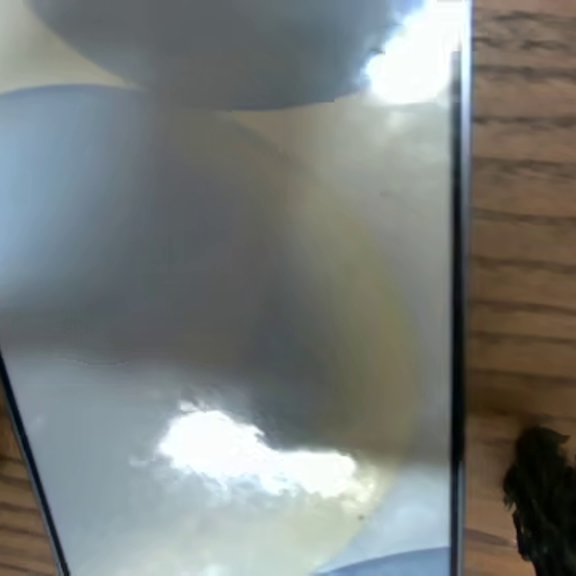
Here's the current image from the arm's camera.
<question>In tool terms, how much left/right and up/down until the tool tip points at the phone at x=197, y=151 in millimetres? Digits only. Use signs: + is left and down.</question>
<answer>[4, -57]</answer>
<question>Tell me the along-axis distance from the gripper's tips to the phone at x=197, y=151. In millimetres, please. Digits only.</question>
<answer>6</answer>
